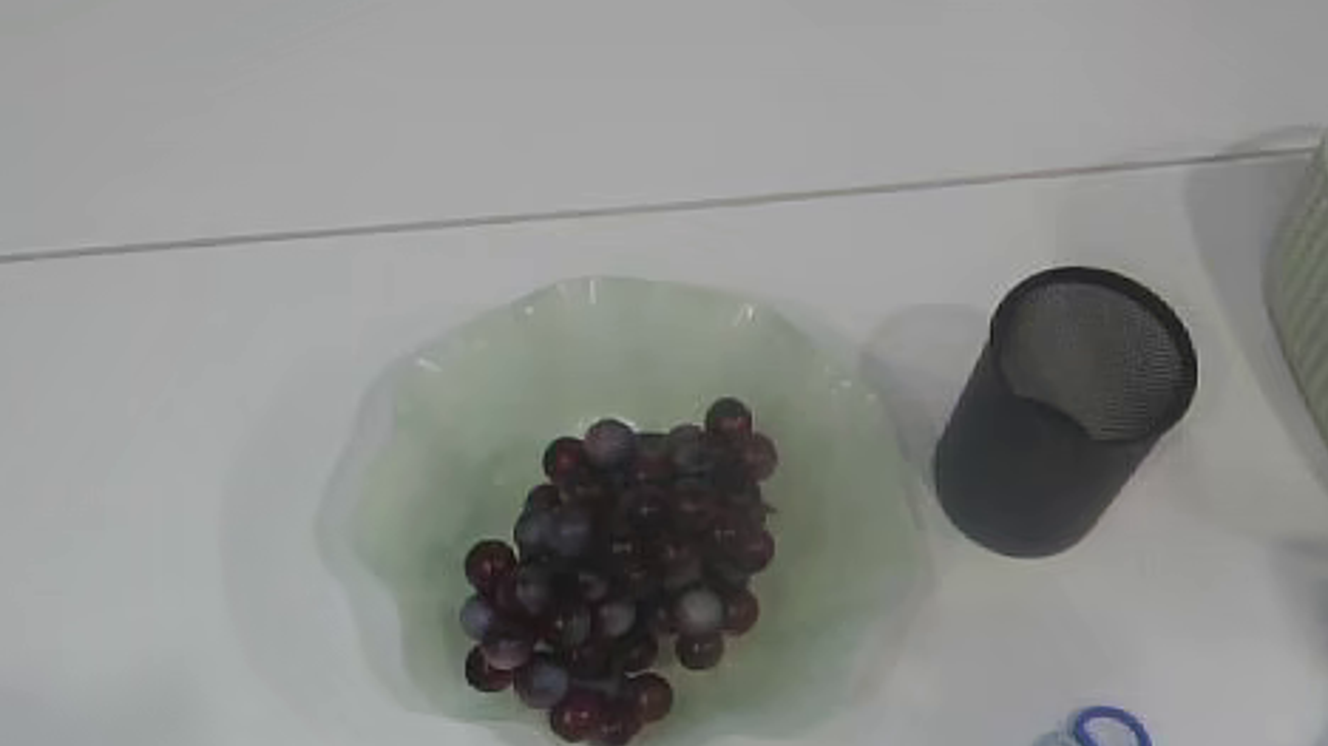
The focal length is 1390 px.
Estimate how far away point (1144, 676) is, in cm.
60.6
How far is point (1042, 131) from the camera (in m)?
0.733
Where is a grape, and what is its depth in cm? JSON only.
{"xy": [492, 557], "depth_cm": 49.6}
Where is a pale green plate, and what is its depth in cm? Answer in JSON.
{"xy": [529, 373], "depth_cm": 59.1}
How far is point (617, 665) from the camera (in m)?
0.521
